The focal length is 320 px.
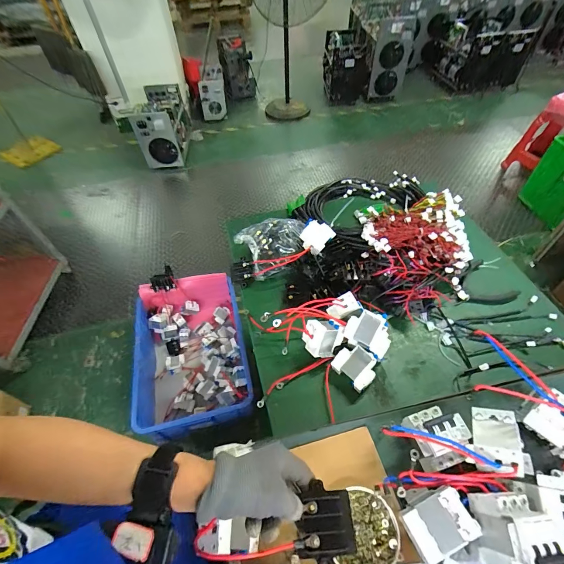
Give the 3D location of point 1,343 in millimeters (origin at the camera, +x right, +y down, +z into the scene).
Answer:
(-1196, 262, 1346)

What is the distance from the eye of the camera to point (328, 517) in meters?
0.341

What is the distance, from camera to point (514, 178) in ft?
6.960

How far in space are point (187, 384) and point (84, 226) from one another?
1.547m

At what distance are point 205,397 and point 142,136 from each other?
1.757m

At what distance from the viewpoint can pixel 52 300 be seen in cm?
160.9

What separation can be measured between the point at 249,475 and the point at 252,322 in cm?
41.1

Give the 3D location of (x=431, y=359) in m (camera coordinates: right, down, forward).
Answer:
(0.314, 0.163, 0.662)

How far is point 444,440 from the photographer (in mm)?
440

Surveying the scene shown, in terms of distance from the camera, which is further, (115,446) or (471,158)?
(471,158)

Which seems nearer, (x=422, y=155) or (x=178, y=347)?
(x=178, y=347)

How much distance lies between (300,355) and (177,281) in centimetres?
88.6

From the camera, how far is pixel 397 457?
0.494 meters

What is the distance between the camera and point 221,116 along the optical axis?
256.5 cm

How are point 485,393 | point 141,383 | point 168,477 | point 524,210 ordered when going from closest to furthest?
point 168,477 → point 485,393 → point 141,383 → point 524,210

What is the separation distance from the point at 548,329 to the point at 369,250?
0.415 meters

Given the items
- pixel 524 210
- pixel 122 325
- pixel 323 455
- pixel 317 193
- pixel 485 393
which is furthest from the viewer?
pixel 524 210

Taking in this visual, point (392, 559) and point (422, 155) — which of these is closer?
point (392, 559)

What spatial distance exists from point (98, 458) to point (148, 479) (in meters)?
0.052

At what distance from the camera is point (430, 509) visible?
397 mm

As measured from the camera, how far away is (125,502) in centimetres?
30.6

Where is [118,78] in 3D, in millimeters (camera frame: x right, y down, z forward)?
(-1035, -1283, 1990)

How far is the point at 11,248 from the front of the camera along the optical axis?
5.469ft
